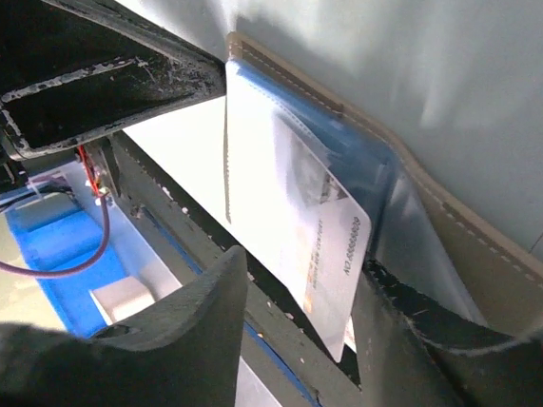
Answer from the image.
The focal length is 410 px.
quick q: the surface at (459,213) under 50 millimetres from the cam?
no
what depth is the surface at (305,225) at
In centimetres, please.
The surface at (305,225) sits about 14.6 centimetres away.
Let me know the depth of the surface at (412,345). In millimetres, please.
Close to 67 millimetres.
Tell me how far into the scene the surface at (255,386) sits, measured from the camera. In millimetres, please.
Approximately 348 millimetres.
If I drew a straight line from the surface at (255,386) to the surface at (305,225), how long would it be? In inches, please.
roughly 9.9 inches
